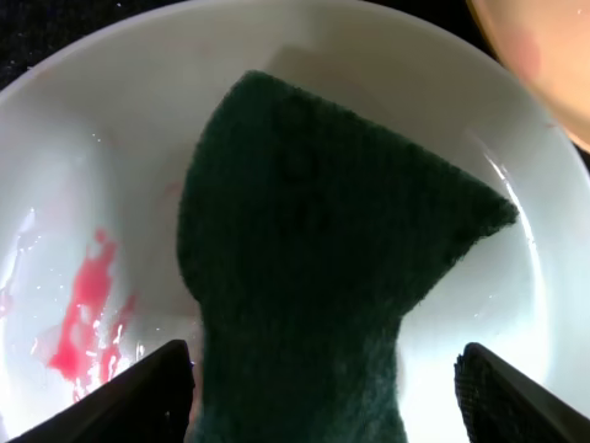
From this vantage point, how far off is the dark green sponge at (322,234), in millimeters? ~84 mm
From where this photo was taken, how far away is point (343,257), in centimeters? ~8.6 cm
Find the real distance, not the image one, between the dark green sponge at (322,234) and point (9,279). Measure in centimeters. ~7.9 cm
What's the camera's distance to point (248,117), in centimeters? ~8.1 cm
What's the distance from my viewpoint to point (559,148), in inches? ~3.8 in
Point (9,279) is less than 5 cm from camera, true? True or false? false
